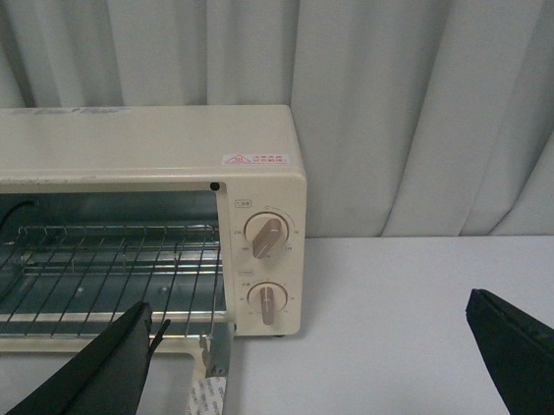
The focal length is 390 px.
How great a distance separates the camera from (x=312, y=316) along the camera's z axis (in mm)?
461

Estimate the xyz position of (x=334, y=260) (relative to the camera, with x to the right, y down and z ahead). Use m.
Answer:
(0.081, 0.075, 0.554)

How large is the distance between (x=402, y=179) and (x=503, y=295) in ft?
0.639

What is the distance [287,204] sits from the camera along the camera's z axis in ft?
1.032

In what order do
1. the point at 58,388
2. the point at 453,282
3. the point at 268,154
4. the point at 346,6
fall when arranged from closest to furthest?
the point at 58,388, the point at 268,154, the point at 346,6, the point at 453,282

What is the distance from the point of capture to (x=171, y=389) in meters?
0.369

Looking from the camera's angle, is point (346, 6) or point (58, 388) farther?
point (346, 6)

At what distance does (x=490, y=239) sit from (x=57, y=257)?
613 millimetres

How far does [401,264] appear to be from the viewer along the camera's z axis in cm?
55.0

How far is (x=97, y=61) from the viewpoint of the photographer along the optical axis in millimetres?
446

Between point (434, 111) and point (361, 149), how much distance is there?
9.7 centimetres

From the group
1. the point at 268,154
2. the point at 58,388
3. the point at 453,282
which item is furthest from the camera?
the point at 453,282

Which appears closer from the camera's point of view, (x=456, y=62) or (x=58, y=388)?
(x=58, y=388)

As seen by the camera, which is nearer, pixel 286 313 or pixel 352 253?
pixel 286 313

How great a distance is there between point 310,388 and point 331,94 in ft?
1.063

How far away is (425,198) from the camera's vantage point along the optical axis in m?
0.548

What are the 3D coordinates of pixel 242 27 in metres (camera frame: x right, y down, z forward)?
(-0.038, -0.196, 0.427)

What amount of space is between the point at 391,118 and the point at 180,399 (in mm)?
399

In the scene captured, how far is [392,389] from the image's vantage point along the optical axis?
0.380m

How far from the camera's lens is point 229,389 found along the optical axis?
0.373m

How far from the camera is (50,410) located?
63 mm

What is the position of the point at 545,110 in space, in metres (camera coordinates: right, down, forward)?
(0.328, -0.119, 0.488)

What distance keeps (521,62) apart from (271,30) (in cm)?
27.2
